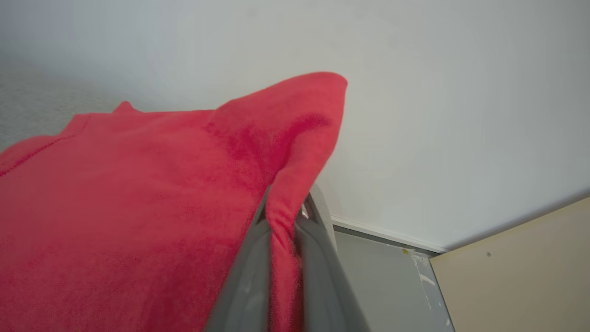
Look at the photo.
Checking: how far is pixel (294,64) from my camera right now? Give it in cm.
33.6
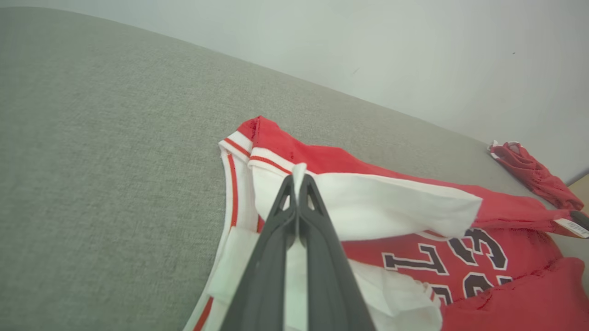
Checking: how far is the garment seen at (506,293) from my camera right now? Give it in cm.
19.3
